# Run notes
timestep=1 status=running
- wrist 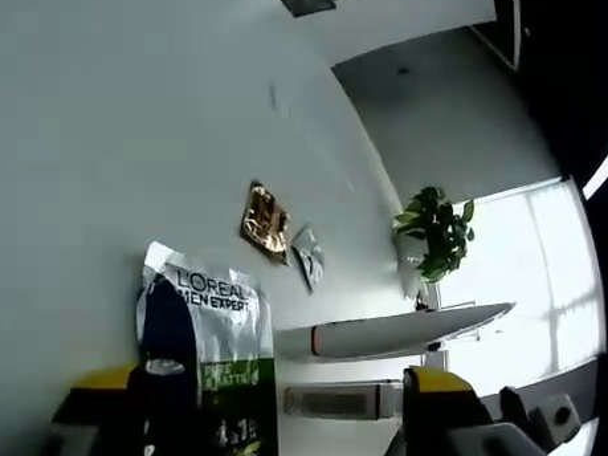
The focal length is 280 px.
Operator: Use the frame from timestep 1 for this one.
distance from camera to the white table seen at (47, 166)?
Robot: about 8.7 centimetres
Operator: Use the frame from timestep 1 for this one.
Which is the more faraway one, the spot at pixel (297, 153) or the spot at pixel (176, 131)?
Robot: the spot at pixel (297, 153)
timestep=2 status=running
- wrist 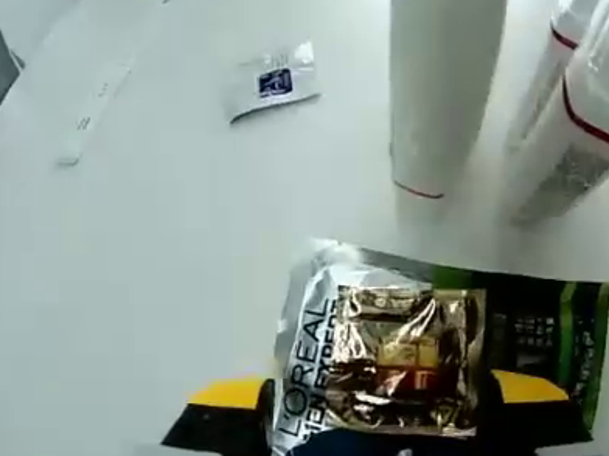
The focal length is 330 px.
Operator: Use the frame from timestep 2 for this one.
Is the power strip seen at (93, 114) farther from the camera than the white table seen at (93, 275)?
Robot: yes
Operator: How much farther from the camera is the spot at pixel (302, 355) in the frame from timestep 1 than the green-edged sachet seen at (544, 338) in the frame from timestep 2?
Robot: 10.2 centimetres
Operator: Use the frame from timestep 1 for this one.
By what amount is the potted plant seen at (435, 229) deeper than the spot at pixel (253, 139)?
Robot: about 70.0 centimetres
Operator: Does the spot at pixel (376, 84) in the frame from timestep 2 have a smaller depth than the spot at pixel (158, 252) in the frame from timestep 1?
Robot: no
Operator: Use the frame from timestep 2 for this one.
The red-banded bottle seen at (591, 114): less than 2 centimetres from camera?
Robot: no
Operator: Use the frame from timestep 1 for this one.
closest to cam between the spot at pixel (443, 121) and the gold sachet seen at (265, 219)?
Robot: the gold sachet seen at (265, 219)
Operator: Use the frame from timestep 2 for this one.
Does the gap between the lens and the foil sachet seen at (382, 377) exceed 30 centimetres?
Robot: no
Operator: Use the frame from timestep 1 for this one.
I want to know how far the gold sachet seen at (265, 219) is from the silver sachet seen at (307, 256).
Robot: about 8.3 centimetres
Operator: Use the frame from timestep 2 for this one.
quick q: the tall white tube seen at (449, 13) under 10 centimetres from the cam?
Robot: yes
